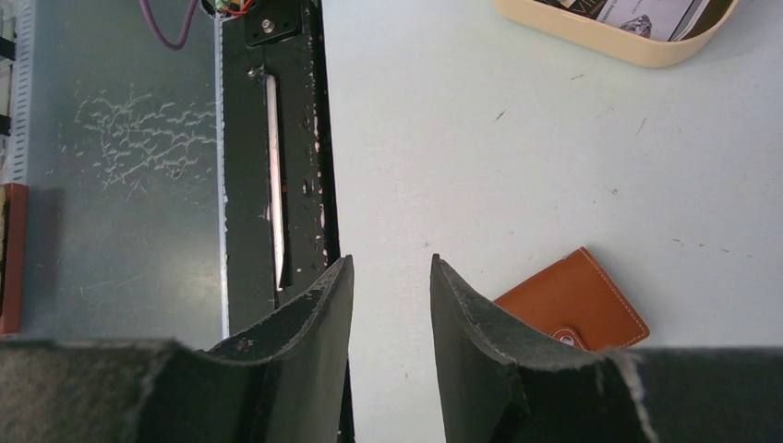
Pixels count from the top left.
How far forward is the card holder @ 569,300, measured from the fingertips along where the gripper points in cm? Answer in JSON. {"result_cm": 6.1}
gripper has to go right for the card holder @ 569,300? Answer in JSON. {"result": true}
